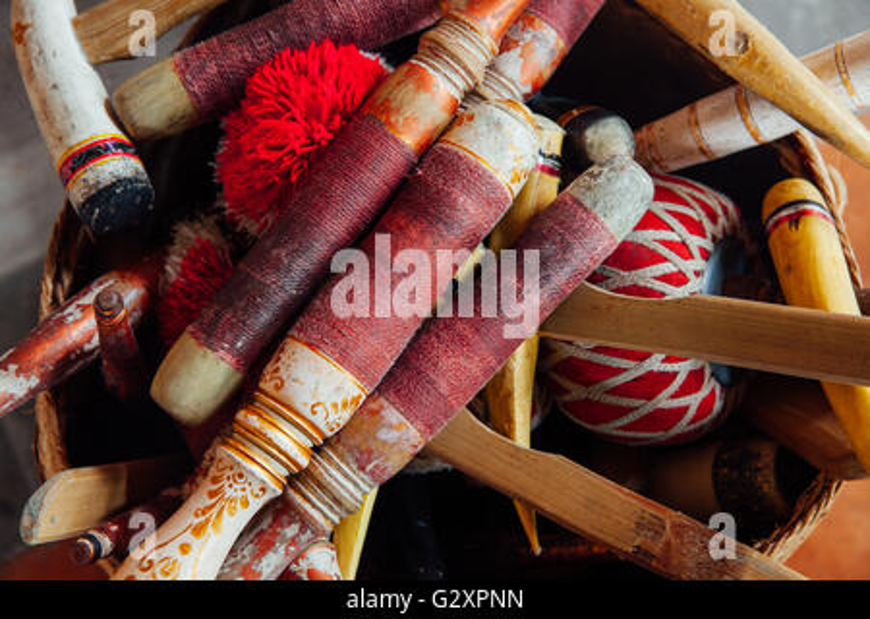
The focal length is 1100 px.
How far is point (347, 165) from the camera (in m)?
0.49
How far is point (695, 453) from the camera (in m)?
0.60
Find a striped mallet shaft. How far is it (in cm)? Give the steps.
Location: (364, 335)
Opposite edges: (159, 575), (522, 107)
Apparent size = √((522 − 159)² + (575 − 107)²) = 592 px
Actual size ≈ 26.0 cm
Distance from the camera = focal length × actual size / apparent size = 1100 × 26.0 / 592 = 48.3 cm
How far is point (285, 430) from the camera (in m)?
0.48
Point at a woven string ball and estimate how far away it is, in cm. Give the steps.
Location: (648, 376)
Opposite edges: (615, 440), (693, 182)
Apparent size = √((693 − 615)² + (440 − 182)²) = 270 px
Actual size ≈ 13.8 cm
Distance from the camera = focal length × actual size / apparent size = 1100 × 13.8 / 270 = 56.2 cm
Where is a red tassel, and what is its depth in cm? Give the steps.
Location: (289, 126)
Opposite edges: (229, 219), (348, 45)
Apparent size = √((348 − 229)² + (219 − 45)²) = 211 px
Actual size ≈ 9.9 cm
Distance from the camera = focal length × actual size / apparent size = 1100 × 9.9 / 211 = 51.6 cm
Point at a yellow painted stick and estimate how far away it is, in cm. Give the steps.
Location: (524, 356)
Opposite edges: (532, 550), (536, 117)
Apparent size = √((536 − 532)² + (550 − 117)²) = 433 px
Actual size ≈ 21.6 cm
Distance from the camera = focal length × actual size / apparent size = 1100 × 21.6 / 433 = 54.9 cm
